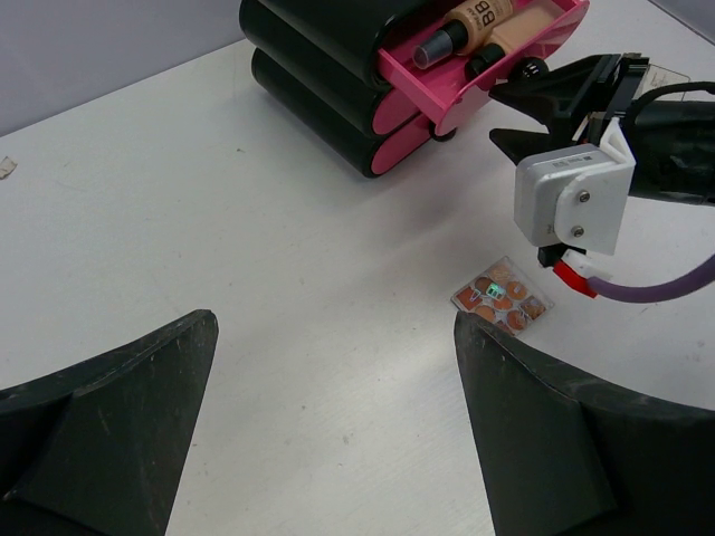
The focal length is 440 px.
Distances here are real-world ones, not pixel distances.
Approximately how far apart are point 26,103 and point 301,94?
320 millimetres

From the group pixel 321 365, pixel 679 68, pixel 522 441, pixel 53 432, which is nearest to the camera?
pixel 53 432

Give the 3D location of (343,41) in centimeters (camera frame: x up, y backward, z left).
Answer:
(17.7, -33.5, 0.4)

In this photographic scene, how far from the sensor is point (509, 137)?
346 millimetres

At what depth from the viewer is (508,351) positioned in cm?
10.4

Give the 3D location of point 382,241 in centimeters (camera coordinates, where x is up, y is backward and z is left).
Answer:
(3.1, -44.3, -3.4)

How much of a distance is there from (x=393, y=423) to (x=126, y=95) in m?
0.491

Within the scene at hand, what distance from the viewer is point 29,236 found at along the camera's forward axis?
45.2 centimetres

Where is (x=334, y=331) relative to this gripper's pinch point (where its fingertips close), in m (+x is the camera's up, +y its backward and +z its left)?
(-0.037, -0.255, 0.008)

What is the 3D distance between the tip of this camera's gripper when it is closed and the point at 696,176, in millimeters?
220

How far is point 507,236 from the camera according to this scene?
44.3 centimetres

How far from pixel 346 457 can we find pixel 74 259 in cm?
33.1

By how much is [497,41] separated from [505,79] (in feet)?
0.100

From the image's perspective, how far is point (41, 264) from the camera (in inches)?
17.24

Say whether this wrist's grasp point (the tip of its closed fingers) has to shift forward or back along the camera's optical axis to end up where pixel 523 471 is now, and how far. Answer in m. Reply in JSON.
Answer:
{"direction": "back", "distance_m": 0.059}

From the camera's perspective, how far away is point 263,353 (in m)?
0.396

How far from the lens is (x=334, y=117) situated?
17.02 inches

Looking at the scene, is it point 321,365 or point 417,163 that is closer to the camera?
point 321,365

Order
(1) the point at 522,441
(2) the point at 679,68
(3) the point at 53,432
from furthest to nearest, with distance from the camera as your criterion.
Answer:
1. (2) the point at 679,68
2. (1) the point at 522,441
3. (3) the point at 53,432

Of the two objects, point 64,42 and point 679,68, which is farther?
point 679,68

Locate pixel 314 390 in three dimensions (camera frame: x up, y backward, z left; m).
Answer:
(-0.103, -0.382, 0.030)

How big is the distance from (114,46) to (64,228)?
217 millimetres

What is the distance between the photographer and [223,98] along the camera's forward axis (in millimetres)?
528

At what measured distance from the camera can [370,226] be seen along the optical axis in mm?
450

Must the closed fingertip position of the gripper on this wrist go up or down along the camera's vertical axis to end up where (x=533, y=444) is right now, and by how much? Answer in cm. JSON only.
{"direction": "down", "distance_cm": 1.7}

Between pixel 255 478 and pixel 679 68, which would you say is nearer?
pixel 255 478

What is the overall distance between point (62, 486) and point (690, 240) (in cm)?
54.0
